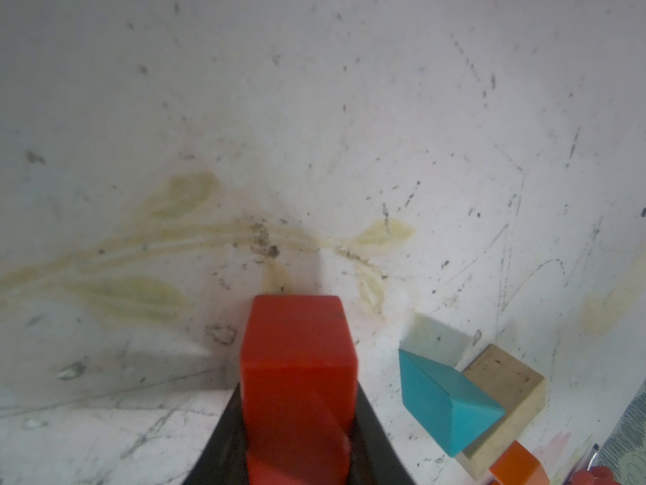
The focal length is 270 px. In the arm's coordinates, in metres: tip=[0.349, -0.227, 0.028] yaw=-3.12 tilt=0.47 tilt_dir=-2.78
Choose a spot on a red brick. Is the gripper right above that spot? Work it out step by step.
Red brick: at (300, 369)
Spot straight below the gripper: (298, 391)
Gap right in the picture ≈ -0.008 m
Gap up in the picture ≈ 0.028 m
Picture right, in the arm's axes = (cos(yaw), sin(yaw)) = (cos(-3.12), sin(-3.12)) = (-1.000, -0.022)
Picture up, in the arm's axes = (-sin(yaw), cos(yaw)) = (0.022, -1.000)
Move = gap right · picture right + gap up · picture up = -0.008 · (-1.000, -0.022) + 0.028 · (0.022, -1.000) = (0.009, -0.028) m
New position = tip + move = (0.349, -0.227) + (0.009, -0.028) = (0.358, -0.255) m
Length of the move = √(0.009² + (-0.028)²) = 0.029 m
Lined up (within 0.02 m)? 0.029 ≥ 0.02, so no
